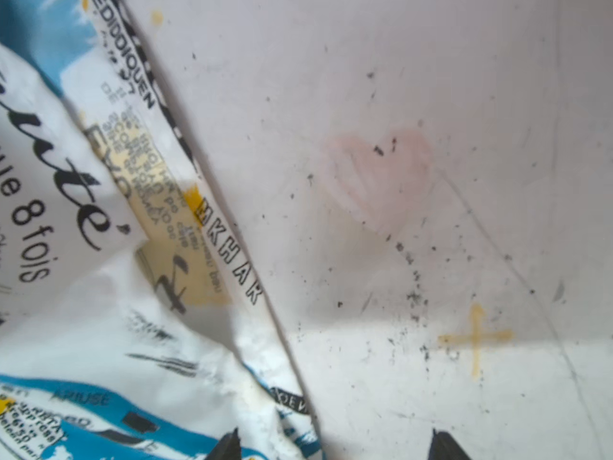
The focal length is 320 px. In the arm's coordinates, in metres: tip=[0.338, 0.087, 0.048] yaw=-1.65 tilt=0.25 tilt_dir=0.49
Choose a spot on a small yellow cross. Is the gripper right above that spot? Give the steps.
Small yellow cross: at (474, 337)
Going straight down, the gripper lands at: (344, 377)
Gap right in the picture ≈ 0.048 m
Gap up in the picture ≈ 0.019 m
Picture right, in the arm's axes = (cos(yaw), sin(yaw)) = (cos(-1.65), sin(-1.65)) = (-0.079, -0.997)
Picture up, in the arm's axes = (-sin(yaw), cos(yaw)) = (0.997, -0.079)
Move = gap right · picture right + gap up · picture up = 0.048 · (-0.079, -0.997) + 0.019 · (0.997, -0.079) = (0.015, -0.049) m
Goal = tip + move = (0.338, 0.087) + (0.015, -0.049) = (0.353, 0.038) m
Distance to move = √(0.015² + (-0.049)²) = 0.051 m
Lined up (within 0.02 m)? 0.051 ≥ 0.02, so no
